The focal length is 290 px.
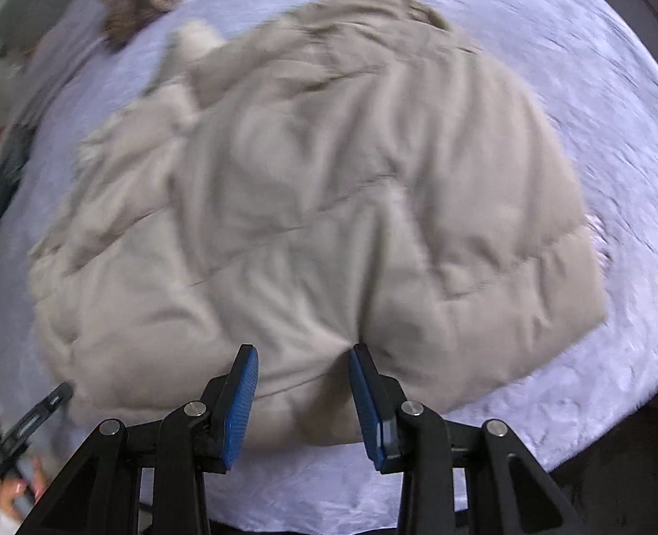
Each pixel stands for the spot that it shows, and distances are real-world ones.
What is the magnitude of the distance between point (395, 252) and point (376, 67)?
106 mm

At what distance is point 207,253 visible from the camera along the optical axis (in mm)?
151

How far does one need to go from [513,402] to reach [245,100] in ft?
0.801

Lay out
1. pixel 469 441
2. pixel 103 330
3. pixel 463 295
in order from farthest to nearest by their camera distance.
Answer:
pixel 103 330 → pixel 463 295 → pixel 469 441

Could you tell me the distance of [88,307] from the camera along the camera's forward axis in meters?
0.163

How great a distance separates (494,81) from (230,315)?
19.1cm

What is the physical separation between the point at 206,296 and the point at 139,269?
5.9 centimetres

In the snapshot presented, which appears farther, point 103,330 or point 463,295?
point 103,330

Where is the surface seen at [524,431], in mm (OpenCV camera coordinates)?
(126, 100, 131)

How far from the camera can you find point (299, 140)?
13.7cm

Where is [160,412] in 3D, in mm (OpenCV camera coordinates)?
(-104, 91, 144)

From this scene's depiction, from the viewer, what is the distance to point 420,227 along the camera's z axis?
0.122 m

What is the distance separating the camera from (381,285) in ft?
0.400

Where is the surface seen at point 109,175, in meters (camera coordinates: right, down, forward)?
(-0.181, -0.080, 0.184)

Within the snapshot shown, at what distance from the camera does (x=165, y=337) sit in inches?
5.69

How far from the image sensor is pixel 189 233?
0.516 ft

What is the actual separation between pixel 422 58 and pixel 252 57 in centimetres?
12.1

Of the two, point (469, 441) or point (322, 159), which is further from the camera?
point (322, 159)

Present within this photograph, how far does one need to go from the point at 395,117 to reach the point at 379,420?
0.128 metres

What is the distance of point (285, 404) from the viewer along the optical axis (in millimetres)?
129

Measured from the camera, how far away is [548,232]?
10.7 centimetres

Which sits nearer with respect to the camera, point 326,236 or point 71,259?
point 326,236

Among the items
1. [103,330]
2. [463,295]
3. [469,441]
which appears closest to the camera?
[469,441]
